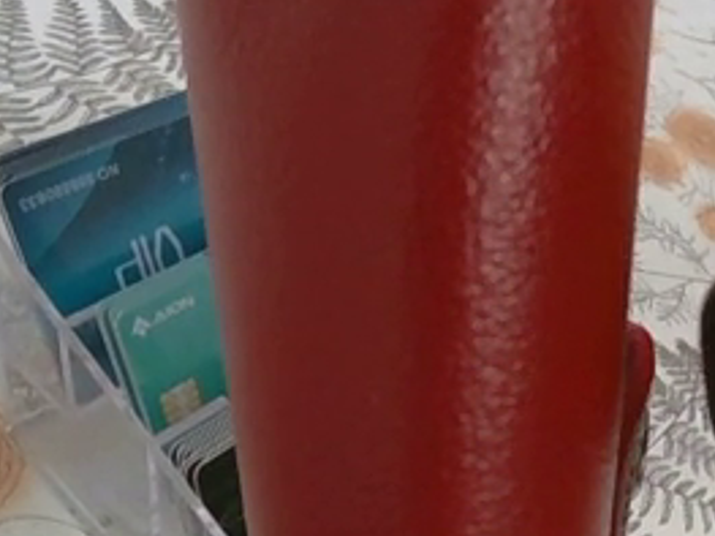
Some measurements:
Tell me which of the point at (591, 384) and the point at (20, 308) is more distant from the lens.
point at (20, 308)
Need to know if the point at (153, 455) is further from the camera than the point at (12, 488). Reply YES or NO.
NO
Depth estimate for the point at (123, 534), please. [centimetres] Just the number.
26.5
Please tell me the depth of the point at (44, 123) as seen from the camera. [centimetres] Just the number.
36.1
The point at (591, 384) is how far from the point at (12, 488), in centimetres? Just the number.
25.0
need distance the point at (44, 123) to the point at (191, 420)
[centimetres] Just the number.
15.4
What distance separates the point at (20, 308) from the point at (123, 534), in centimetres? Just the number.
6.1
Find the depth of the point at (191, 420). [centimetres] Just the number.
24.6
